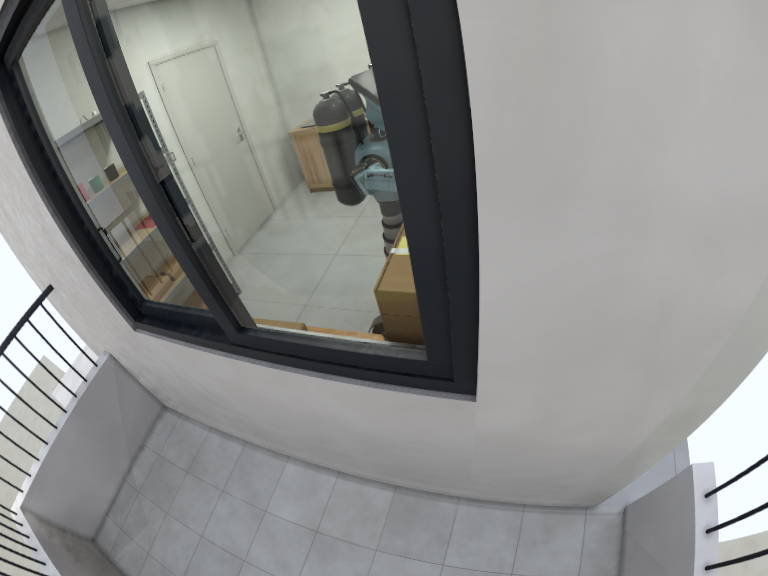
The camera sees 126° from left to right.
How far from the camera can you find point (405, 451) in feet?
3.474

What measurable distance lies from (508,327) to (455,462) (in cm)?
71.3

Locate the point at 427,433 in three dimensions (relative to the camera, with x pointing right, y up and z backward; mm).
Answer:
(120, -401, -899)

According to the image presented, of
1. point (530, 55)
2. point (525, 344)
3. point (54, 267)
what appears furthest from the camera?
point (54, 267)

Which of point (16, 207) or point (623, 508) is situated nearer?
point (16, 207)

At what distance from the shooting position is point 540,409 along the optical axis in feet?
2.187

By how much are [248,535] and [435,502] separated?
94.5 centimetres

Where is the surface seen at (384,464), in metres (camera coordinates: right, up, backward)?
(0.002, -0.688, -1.242)

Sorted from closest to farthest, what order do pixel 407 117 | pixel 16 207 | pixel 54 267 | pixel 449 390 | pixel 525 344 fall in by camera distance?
pixel 407 117 → pixel 525 344 → pixel 449 390 → pixel 16 207 → pixel 54 267

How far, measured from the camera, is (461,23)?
0.257 metres

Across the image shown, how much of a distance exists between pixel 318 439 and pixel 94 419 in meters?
1.512

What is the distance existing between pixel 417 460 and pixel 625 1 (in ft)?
4.121

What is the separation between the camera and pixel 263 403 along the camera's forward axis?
1132 millimetres

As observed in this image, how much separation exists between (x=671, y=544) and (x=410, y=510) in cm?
110.9

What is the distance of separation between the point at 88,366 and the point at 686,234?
3994 millimetres

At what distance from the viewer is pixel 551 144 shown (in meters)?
0.315

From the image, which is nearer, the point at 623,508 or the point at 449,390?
the point at 449,390

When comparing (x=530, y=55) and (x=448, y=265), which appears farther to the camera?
(x=448, y=265)

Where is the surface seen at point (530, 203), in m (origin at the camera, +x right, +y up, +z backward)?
(0.169, 0.098, -0.371)

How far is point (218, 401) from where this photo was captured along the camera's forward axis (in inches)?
52.86

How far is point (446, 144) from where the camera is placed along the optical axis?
1.207ft

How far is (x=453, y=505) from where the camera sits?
1340 millimetres

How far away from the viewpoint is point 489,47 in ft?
0.873
